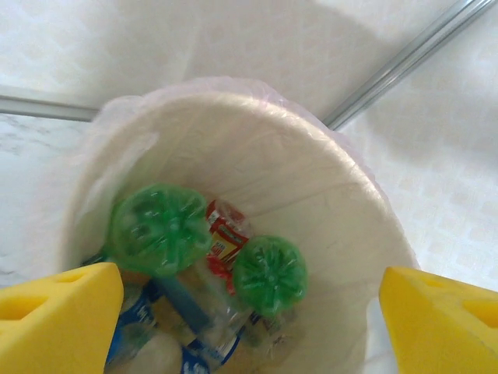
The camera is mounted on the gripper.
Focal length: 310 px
Looking at the green bottle located at (x=158, y=235), how wide is it? A rough figure will do. Answer: About 0.07 m across.
Depth estimate for the green bottle located at (x=158, y=235), please. A rough figure will do. Answer: It's roughly 0.19 m from the lens.
